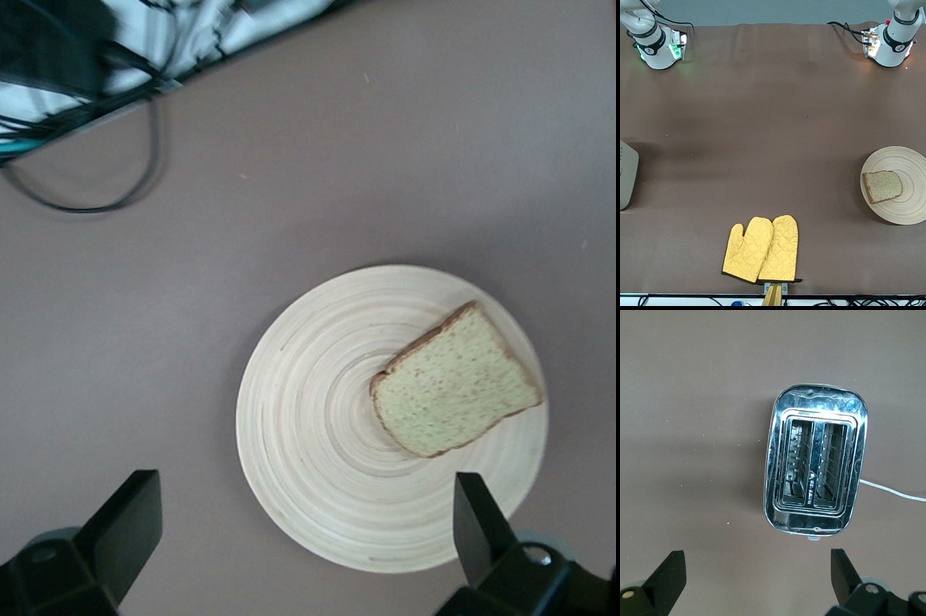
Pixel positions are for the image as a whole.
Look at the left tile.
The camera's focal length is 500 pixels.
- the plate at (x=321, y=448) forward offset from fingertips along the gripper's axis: 13.0 inches
